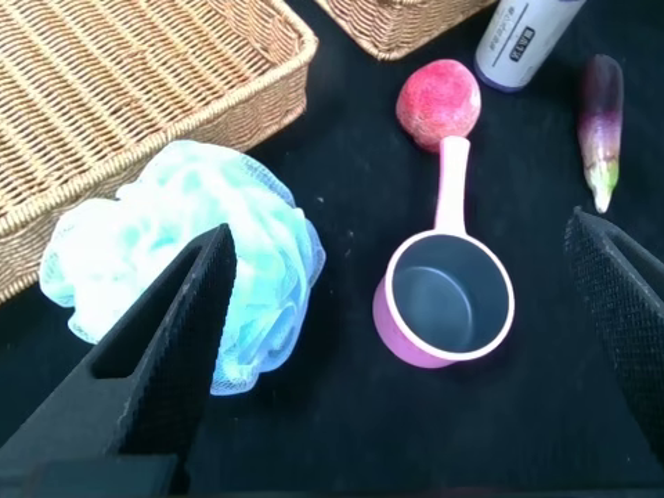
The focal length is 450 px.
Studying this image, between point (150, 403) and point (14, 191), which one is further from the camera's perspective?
point (14, 191)

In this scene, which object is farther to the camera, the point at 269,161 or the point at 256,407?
the point at 269,161

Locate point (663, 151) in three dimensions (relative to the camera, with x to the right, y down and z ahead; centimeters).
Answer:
(34.6, -10.2, 43.9)

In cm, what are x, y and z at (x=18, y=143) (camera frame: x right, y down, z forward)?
(-22.1, -7.5, 33.0)

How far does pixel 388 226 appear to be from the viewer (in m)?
0.35

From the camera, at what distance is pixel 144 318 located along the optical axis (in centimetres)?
8.9

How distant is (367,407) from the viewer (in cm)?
29.8

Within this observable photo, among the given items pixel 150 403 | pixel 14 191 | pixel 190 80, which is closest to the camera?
pixel 150 403

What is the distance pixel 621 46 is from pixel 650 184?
19.2cm

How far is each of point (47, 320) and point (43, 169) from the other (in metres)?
0.11

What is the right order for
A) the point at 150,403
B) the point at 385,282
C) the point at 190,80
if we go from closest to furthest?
the point at 150,403, the point at 385,282, the point at 190,80

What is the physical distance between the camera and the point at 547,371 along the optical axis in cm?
32.7

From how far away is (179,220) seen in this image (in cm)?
22.4

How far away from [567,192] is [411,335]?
23.7 cm

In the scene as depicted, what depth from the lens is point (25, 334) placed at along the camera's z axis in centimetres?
28.9

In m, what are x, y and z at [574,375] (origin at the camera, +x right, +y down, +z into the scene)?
(0.186, 0.097, 0.329)

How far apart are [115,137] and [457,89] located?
26.2 centimetres

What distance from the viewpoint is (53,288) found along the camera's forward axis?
23.5 cm

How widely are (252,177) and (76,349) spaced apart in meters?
0.16

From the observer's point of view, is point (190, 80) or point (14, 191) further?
point (190, 80)

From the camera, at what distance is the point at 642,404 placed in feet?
0.29

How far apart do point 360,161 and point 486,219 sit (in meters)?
0.12

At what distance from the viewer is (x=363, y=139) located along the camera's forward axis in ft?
1.27
